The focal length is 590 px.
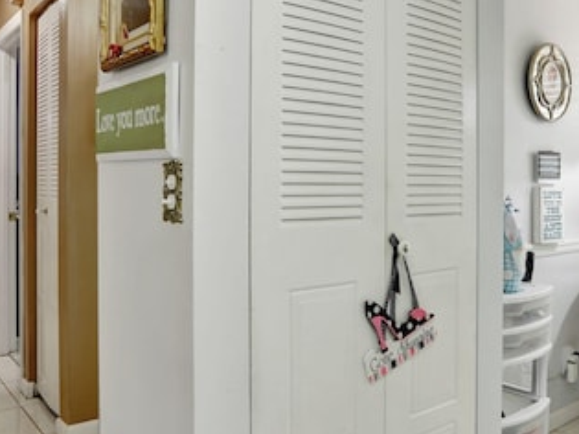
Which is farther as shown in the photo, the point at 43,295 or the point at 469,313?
the point at 43,295

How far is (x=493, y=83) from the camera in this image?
1.92m

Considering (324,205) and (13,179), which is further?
(13,179)

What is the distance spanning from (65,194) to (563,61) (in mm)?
2683

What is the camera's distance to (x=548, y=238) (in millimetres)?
2951

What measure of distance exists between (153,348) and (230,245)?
13.2 inches

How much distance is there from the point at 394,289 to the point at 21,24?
330 centimetres

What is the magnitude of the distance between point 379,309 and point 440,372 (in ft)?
1.18

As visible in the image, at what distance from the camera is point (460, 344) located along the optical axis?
6.07ft

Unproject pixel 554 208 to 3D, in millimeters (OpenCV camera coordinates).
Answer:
(1396, -43, 2985)

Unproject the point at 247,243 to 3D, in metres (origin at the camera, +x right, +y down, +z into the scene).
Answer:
(-0.09, 0.06, 1.36)

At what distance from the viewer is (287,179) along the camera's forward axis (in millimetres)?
1417

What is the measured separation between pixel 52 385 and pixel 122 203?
7.09 ft

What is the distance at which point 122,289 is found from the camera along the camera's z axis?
162cm

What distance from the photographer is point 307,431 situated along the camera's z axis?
1488 millimetres

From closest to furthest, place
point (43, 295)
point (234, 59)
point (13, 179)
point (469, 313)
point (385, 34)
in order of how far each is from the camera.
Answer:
point (234, 59)
point (385, 34)
point (469, 313)
point (43, 295)
point (13, 179)

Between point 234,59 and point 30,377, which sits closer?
point 234,59

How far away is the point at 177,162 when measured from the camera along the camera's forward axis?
1.31m

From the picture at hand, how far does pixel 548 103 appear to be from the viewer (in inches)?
116

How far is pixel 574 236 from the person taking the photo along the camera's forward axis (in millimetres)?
3160

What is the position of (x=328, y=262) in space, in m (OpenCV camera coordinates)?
(0.10, 0.11, 1.50)

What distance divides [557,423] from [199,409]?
248 centimetres

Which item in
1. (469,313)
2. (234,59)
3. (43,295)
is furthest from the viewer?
(43,295)
